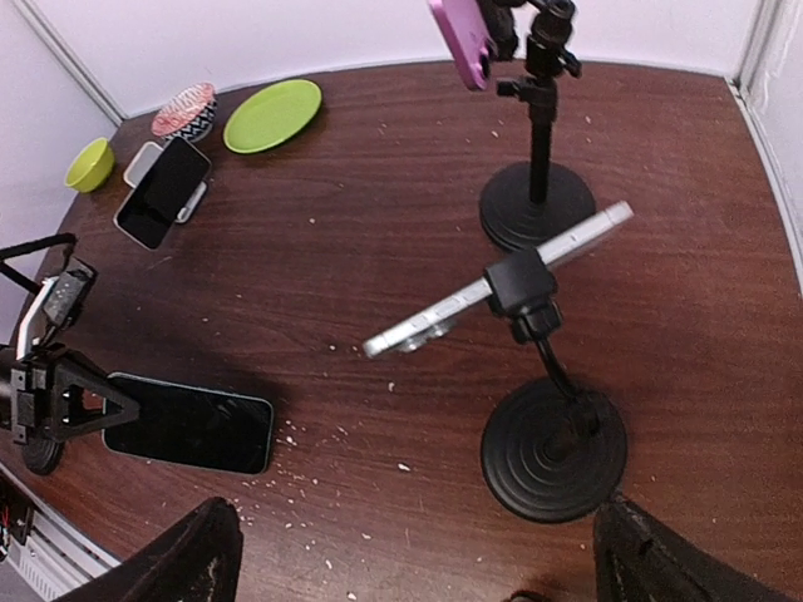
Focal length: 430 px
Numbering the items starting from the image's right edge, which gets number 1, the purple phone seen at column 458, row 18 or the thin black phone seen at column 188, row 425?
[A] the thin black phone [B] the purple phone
B
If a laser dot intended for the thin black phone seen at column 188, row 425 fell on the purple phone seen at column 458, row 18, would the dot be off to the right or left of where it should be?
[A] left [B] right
B
